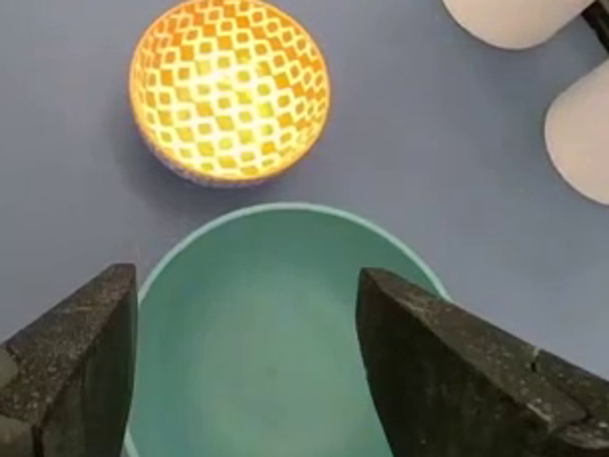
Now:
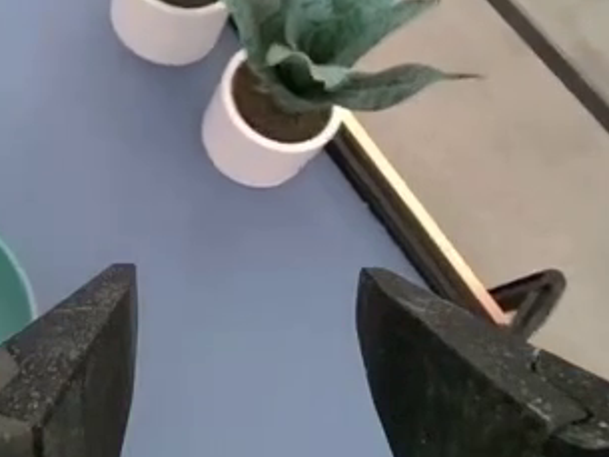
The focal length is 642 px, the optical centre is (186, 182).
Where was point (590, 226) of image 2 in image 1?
out of view
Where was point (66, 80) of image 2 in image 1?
[389, 59]
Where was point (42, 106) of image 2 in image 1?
[363, 87]
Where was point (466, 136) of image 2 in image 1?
out of view
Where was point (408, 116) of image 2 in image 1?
out of view
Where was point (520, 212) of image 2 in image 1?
out of view
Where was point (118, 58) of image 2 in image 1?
[445, 37]
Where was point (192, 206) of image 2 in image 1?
[535, 222]
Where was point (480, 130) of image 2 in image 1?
out of view
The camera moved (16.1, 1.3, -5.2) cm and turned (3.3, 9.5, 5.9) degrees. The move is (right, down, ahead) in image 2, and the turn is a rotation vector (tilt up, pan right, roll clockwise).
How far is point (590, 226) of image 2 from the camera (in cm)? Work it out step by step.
Same point in image 1: out of view, so can't triangulate
Depth by eye ≈ 174.4 cm
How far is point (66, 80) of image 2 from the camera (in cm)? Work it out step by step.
Same point in image 1: (389, 59)
Lens distortion: small
Corrected for the turn = (389, 59) rotated by (-3.3, -9.5, -5.9) degrees = (264, 87)
Shift in x = 264 − 66 = 198 px
Pixels from centre = 264 − 186 = 78 px
Depth = (focal length × move right − pixels from centre × move ahead) ÷ shift = (642 × 16.1 − 78 × (-5.2)) ÷ 198 = (10336.2 − (-405.6)) ÷ 198 = 10741.8 ÷ 198 = 54.3 cm
